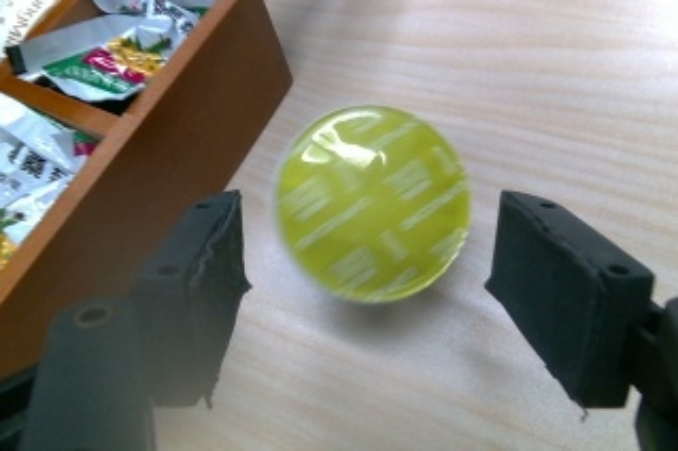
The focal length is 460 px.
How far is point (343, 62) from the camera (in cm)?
19.5
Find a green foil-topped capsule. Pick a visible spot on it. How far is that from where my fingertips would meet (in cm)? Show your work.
Where the fingertips would meet: pixel (365, 222), depth ≈ 11.2 cm
Green foil-topped capsule: pixel (373, 201), depth ≈ 12.2 cm
Ahead = object depth - fingertip depth = 12.2 - 11.2 = 1.0 cm
Right of the fingertips ≈ 0.3 cm
Down from the fingertips ≈ -0.5 cm
Total distance = sqrt(ahead^2 + right^2 + down^2) = sqrt(1.0^2 + 0.3^2 + (-0.5)^2) = 1.2 cm
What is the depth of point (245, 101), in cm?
16.9
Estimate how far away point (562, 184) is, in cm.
15.1
